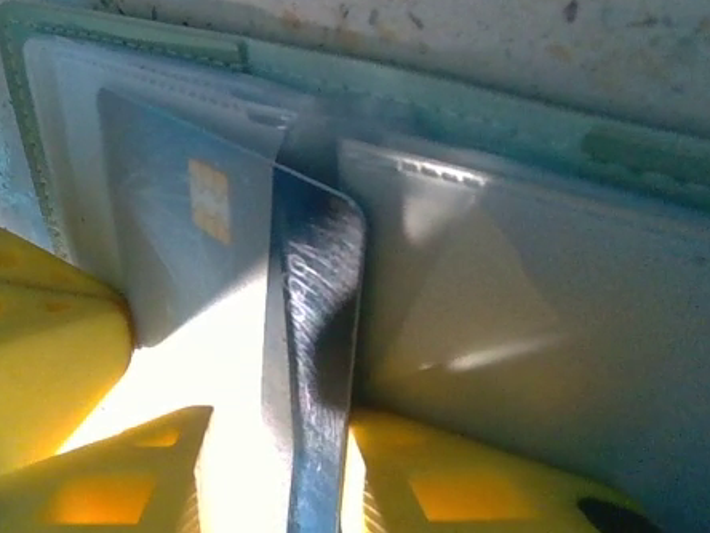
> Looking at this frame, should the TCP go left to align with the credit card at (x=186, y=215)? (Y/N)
Y
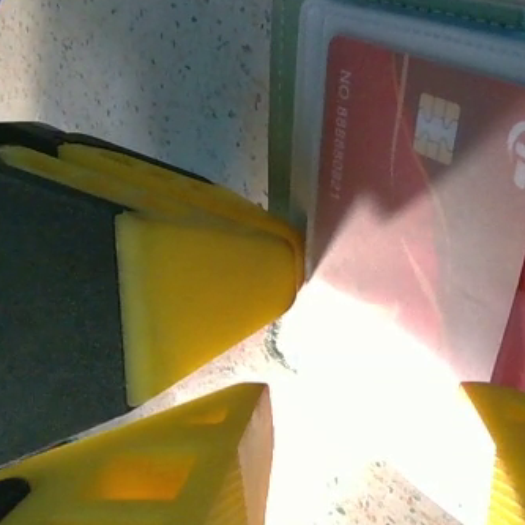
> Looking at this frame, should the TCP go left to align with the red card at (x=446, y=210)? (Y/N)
N
